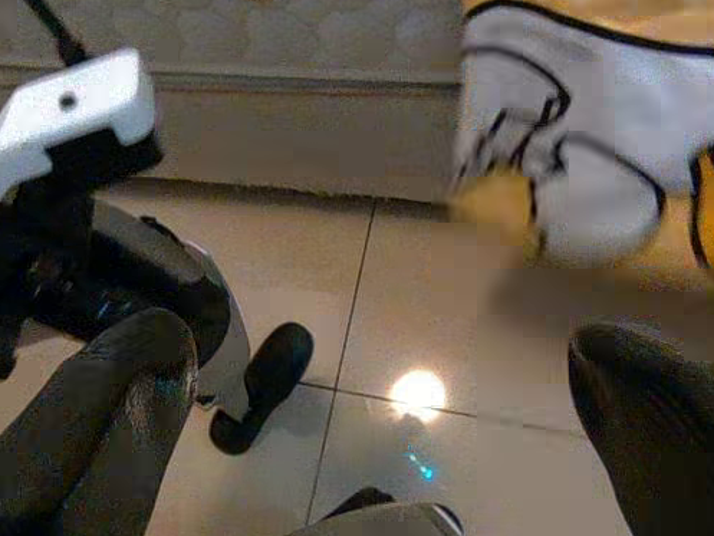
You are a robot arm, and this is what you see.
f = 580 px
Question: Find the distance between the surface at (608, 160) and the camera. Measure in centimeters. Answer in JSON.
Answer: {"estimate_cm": 38.6}

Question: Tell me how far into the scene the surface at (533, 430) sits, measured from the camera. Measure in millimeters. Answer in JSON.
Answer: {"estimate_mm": 665}

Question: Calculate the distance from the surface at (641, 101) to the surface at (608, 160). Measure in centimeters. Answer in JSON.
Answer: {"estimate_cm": 4.4}

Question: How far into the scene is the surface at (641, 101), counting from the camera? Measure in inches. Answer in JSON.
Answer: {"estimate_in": 13.9}

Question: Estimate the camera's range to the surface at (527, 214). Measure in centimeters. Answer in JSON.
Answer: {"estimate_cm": 43.8}

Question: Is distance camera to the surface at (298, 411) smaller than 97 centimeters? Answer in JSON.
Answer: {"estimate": true}

